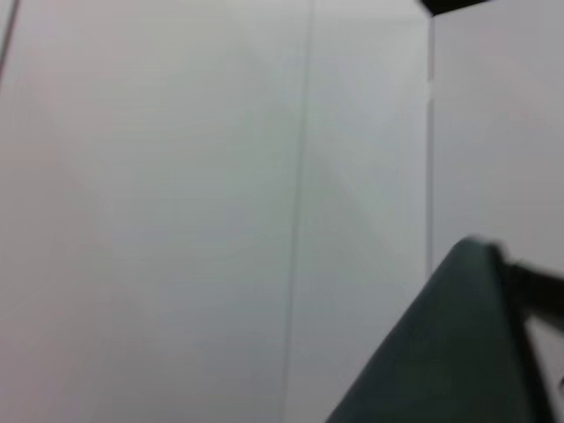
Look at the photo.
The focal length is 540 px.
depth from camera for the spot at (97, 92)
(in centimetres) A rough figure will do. 47 centimetres
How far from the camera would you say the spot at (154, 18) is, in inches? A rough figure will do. 21 inches
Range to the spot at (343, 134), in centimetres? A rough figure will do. 78 centimetres
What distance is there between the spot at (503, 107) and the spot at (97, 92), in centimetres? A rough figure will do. 76 centimetres
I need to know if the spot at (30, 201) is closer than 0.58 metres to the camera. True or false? true
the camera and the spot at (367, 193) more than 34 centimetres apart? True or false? true
